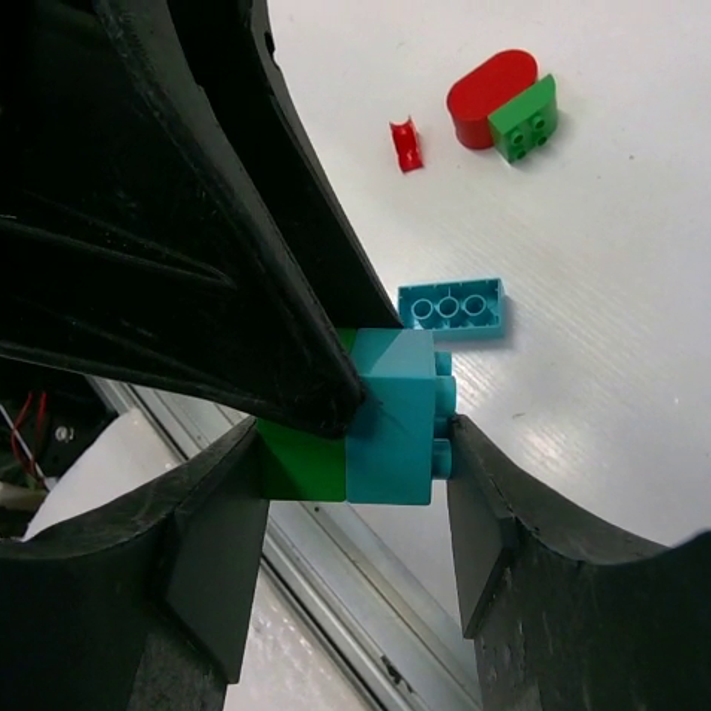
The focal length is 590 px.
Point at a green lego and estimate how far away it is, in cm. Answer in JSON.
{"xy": [525, 122], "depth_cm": 36.5}
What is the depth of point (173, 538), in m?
0.078
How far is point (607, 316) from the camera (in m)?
0.340
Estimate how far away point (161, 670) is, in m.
0.075
